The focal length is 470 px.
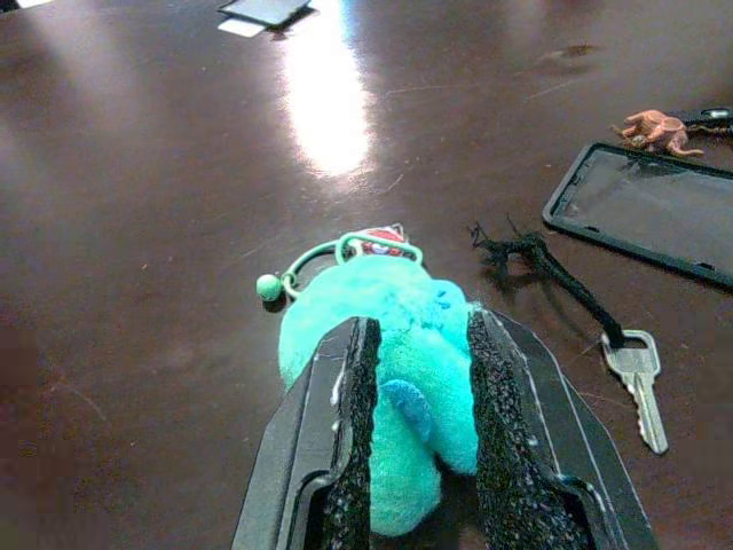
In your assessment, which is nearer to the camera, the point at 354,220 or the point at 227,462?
the point at 227,462

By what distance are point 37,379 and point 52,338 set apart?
23mm

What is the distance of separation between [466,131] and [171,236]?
184mm

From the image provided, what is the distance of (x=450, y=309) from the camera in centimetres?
15.9

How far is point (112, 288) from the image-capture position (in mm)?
248

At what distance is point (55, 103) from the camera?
396 mm

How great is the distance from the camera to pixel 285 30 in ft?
1.36

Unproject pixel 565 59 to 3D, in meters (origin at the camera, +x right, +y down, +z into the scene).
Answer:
(0.131, -0.143, 0.312)

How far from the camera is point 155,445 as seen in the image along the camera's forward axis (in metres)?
0.19

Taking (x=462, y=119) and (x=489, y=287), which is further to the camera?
(x=462, y=119)

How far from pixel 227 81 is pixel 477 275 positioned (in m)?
0.27

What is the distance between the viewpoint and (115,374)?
8.38 inches

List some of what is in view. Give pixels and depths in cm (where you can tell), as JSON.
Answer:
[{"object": "teal plush keychain", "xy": [394, 334], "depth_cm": 14.3}, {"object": "black cord", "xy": [582, 295]}]

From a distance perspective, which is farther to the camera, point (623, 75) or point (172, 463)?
point (623, 75)

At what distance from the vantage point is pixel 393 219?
0.24 metres

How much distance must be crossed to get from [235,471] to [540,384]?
0.14 m

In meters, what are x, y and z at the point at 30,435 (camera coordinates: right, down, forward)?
(-0.145, 0.070, 0.200)

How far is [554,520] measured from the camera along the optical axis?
0.06 metres
